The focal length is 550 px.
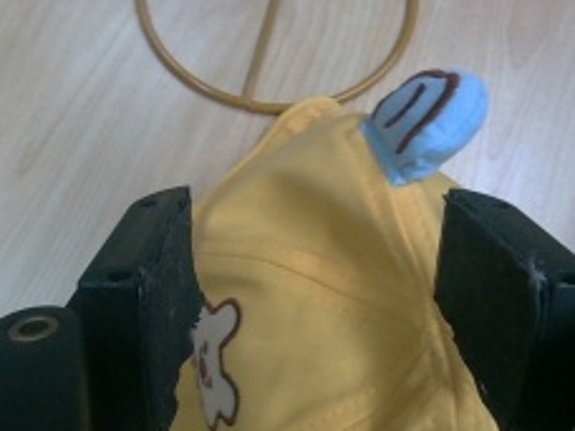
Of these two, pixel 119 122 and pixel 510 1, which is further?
pixel 510 1

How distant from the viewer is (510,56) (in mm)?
315

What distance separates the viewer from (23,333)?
0.230 ft

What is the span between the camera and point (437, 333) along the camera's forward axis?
5.60 inches

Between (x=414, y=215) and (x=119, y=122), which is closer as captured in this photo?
(x=414, y=215)

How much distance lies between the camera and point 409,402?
0.14m

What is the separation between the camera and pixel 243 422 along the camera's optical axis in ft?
0.53

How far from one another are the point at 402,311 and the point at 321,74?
184 mm

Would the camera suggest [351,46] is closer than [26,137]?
No

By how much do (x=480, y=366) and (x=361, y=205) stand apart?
0.253ft

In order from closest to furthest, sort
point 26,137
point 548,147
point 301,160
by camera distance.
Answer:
point 301,160
point 26,137
point 548,147

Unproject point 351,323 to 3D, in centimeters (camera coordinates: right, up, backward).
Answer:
(1.8, -3.1, -15.8)

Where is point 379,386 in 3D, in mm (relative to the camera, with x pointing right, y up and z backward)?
(24, -46, -147)

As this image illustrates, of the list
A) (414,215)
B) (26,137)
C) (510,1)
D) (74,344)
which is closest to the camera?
(74,344)

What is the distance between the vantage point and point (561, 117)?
307 millimetres

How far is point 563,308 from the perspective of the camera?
74 mm

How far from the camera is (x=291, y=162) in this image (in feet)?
0.61

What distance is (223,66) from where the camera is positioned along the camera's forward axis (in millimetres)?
298

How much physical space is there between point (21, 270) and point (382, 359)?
0.623ft

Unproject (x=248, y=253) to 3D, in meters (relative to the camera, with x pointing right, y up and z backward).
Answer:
(-0.013, -0.013, -0.183)

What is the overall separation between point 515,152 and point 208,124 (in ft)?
0.54

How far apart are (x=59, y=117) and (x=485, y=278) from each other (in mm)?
253

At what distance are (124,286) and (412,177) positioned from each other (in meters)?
0.10
